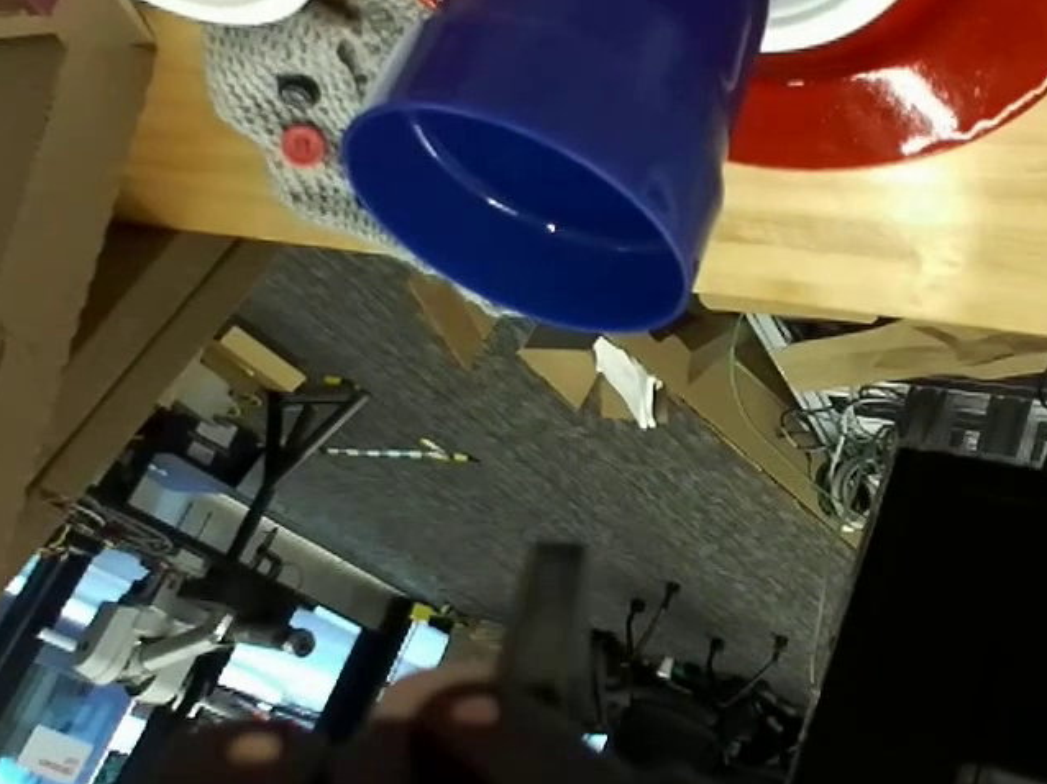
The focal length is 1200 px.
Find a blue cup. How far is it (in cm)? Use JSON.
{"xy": [542, 36], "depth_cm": 24.9}
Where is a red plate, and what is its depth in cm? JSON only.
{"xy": [891, 94], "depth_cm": 39.4}
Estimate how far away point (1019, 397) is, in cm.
203.0
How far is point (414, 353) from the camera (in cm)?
350.4
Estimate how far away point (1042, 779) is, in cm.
85.7
